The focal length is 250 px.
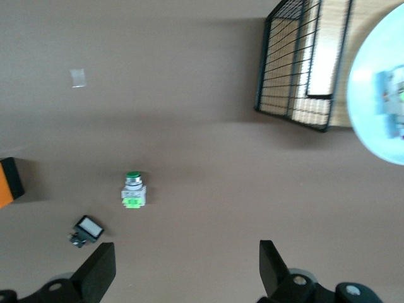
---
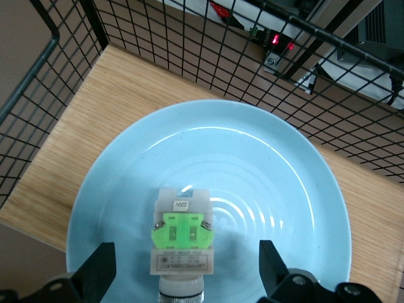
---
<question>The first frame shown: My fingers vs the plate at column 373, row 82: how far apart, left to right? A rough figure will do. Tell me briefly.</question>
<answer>Best guess: 0.21 m right.</answer>
